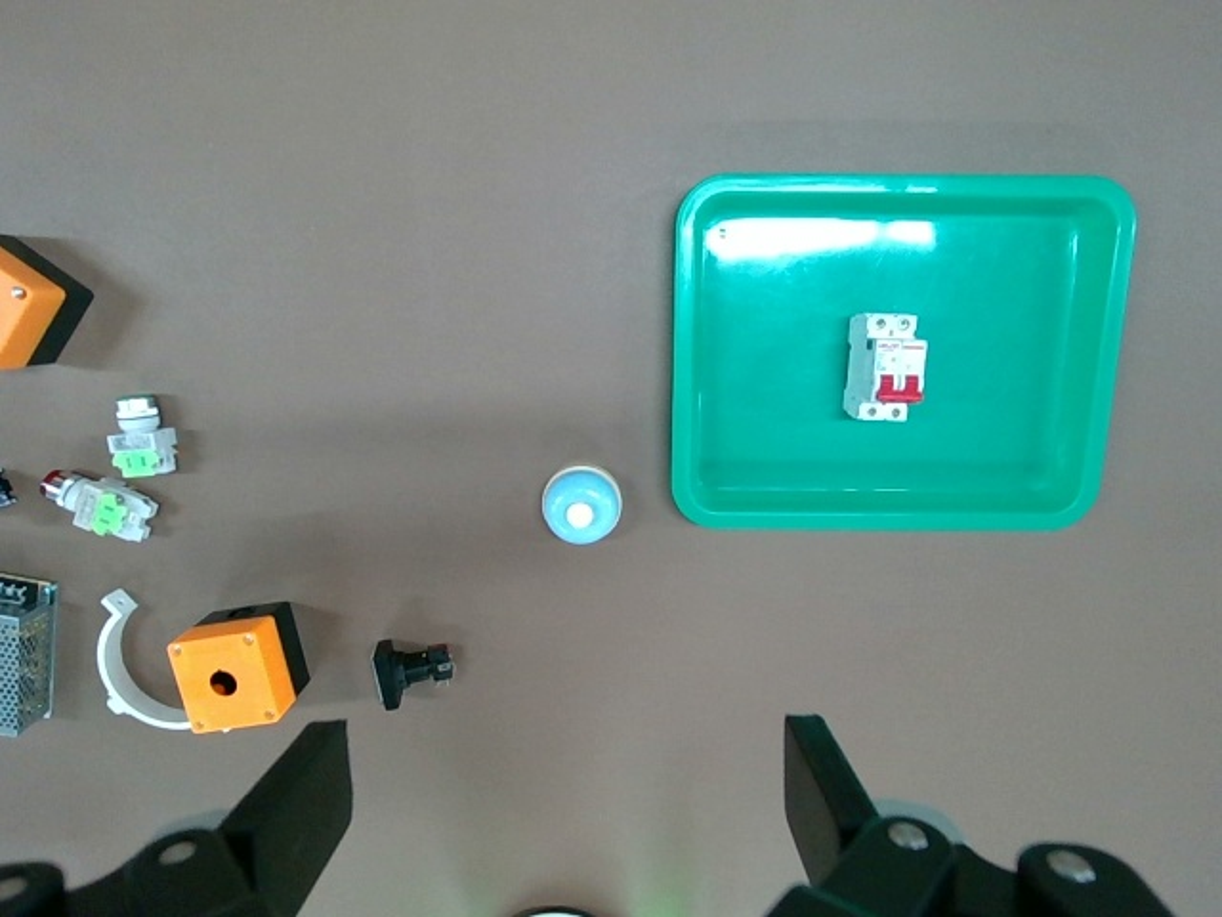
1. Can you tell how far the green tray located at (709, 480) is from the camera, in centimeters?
59.7
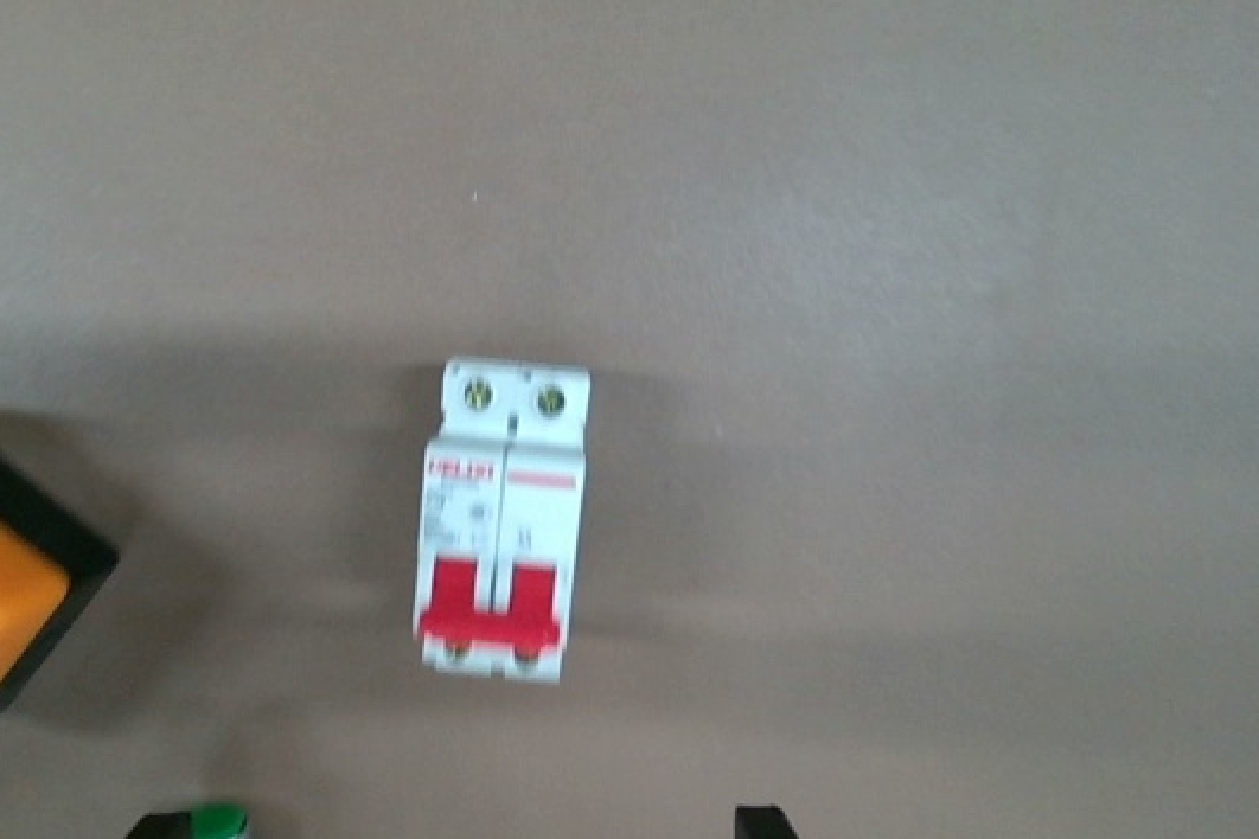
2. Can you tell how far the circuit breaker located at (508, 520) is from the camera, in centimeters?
20.5
